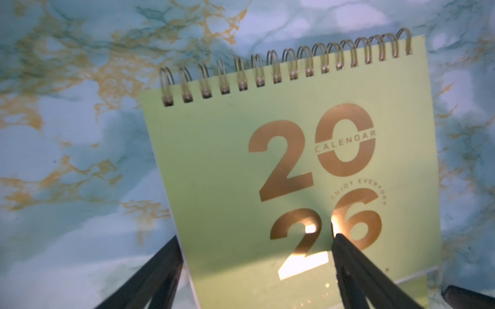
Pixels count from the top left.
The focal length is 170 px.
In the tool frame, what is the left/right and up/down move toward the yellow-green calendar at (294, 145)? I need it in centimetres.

right by 2.1 cm, then up by 4.5 cm

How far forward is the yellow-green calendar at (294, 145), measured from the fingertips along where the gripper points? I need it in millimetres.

22 mm

